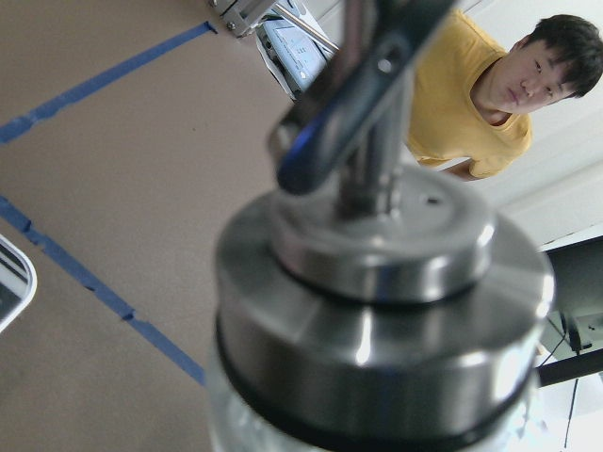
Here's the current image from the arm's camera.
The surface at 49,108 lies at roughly 0.293 m from the camera.
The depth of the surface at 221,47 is 0.503 m.
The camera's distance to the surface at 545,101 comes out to 1.097 m.
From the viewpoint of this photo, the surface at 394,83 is 0.114 m away.
